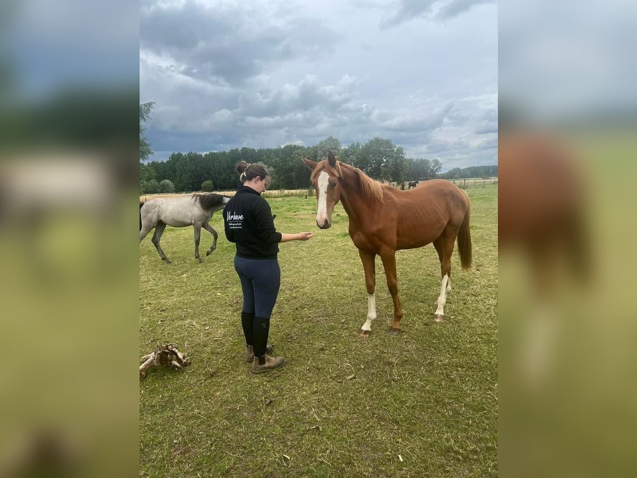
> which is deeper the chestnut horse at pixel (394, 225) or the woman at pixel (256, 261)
the chestnut horse
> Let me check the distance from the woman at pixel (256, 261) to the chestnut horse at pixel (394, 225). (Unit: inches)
54in
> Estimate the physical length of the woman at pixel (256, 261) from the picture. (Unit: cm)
162cm
